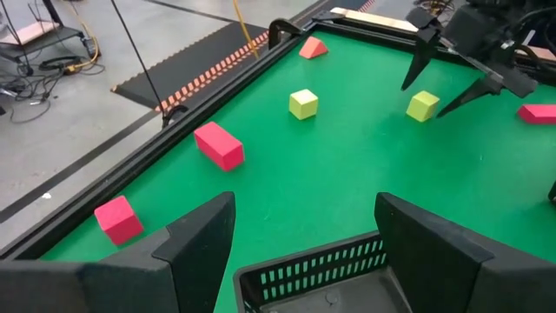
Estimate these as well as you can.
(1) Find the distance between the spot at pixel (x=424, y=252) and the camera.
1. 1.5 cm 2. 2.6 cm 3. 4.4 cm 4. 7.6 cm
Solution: 4. 7.6 cm
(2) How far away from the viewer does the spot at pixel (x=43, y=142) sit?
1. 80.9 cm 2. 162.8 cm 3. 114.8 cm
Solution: 2. 162.8 cm
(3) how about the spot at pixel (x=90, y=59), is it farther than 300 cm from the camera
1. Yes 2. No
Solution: 2. No
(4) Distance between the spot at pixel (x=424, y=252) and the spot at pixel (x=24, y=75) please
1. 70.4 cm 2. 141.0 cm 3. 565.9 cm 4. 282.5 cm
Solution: 4. 282.5 cm
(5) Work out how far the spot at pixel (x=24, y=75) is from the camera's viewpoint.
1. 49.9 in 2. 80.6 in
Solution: 2. 80.6 in
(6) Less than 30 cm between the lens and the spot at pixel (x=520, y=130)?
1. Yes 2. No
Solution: 2. No
